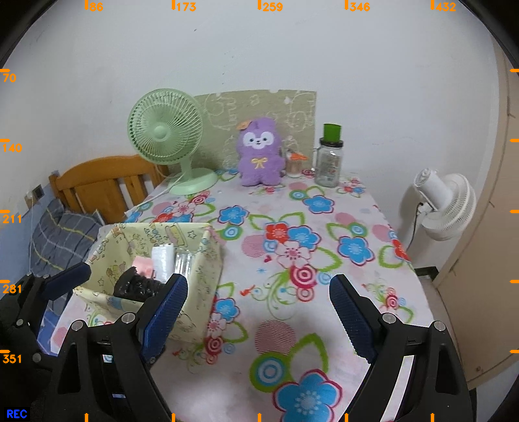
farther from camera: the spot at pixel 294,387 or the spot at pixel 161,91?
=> spot at pixel 161,91
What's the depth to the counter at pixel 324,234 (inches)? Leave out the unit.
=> 16.1
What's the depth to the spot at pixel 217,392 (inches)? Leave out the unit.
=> 7.0
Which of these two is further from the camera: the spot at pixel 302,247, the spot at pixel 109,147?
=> spot at pixel 109,147
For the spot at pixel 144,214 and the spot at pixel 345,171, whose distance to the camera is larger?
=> spot at pixel 345,171
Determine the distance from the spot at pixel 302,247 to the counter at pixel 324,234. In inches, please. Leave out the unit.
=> 2.6
